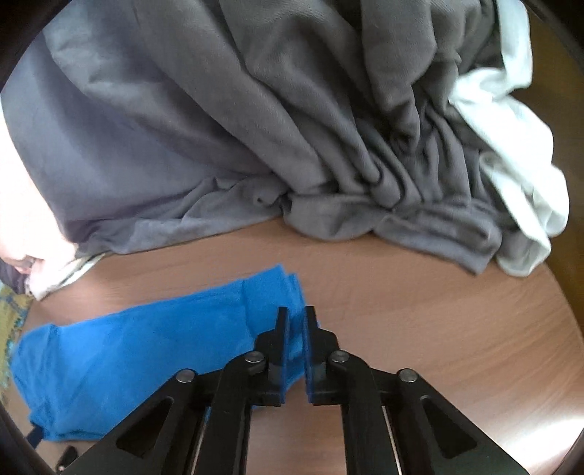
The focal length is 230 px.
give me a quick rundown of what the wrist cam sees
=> A brown, slightly shiny surface with a pile of grey fabric across the back and some white fabric at the far left and right. A blue folded cloth lies at the left, reaching toward the middle. Black gripper fingers come in from the bottom, with their tips at the near end of the blue cloth.
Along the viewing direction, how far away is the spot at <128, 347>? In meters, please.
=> 0.157 meters.
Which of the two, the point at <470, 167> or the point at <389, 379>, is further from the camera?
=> The point at <470, 167>.
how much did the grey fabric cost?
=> Can't tell from a photo.
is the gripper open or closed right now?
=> Closed, or very nearly.
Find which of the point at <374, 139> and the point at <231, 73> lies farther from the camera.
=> The point at <374, 139>.
